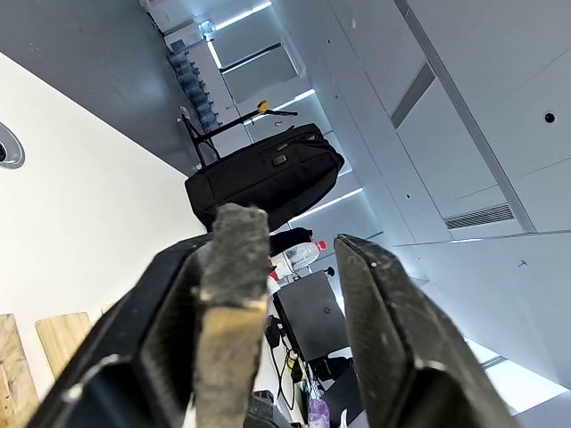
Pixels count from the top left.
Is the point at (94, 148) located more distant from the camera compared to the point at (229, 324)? Yep.
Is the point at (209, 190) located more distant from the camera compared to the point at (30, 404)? Yep.
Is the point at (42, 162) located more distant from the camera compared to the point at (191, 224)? Nope.
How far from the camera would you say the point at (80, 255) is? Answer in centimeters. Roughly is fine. Approximately 30cm.
